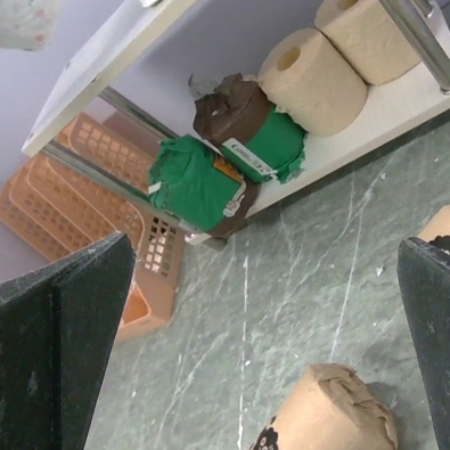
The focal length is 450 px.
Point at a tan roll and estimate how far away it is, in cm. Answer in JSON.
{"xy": [304, 75], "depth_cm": 56.0}
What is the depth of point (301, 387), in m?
0.415
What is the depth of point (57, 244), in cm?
99.7
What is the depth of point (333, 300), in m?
0.566
